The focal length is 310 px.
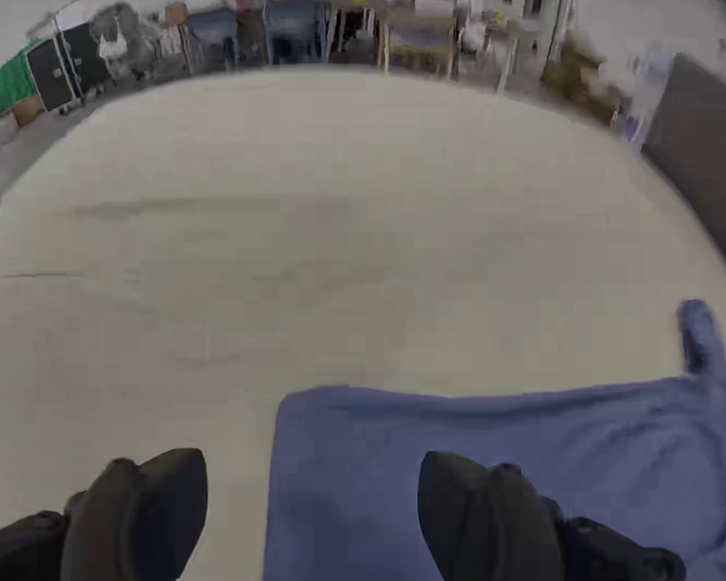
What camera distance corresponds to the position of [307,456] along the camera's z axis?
0.169 meters

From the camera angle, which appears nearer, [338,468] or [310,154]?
[338,468]

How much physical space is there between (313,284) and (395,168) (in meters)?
0.216

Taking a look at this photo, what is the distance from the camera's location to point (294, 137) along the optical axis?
1.381ft

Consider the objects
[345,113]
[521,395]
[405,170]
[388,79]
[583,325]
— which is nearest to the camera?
[521,395]

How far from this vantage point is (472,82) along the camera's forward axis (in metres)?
2.713

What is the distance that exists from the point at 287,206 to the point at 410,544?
1.030ft

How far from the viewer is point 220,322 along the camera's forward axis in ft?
0.725

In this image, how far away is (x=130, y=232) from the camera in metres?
0.276

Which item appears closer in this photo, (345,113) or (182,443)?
(182,443)

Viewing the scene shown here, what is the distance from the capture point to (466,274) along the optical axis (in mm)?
277

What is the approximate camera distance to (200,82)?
673 mm

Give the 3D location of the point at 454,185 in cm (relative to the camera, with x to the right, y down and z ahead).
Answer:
(11.7, -13.3, 37.2)

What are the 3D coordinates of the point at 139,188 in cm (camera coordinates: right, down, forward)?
(-29.2, -14.7, 32.9)

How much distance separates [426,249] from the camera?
0.292 m

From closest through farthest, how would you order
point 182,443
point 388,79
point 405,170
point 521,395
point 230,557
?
point 230,557, point 182,443, point 521,395, point 405,170, point 388,79

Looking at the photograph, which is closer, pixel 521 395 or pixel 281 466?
pixel 281 466

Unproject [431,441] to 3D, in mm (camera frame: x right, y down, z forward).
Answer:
(47, 96, 183)

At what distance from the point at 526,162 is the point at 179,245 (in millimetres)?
524

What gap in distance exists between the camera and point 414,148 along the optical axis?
1.392 ft

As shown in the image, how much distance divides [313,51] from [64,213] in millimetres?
2988

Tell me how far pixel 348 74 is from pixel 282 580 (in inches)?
36.68

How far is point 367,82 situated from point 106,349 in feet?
2.459
